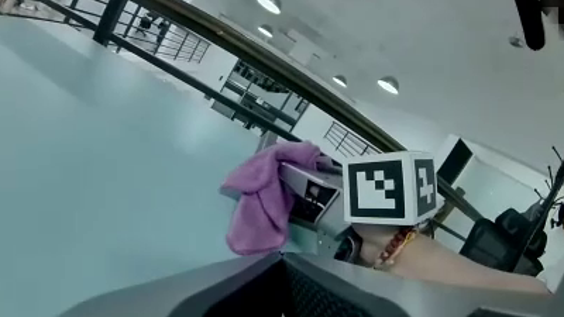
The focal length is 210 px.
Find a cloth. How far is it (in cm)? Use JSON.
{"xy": [254, 202], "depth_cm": 28.8}
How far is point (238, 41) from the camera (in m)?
0.684
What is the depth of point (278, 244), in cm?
27.6
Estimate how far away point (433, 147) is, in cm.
449.6
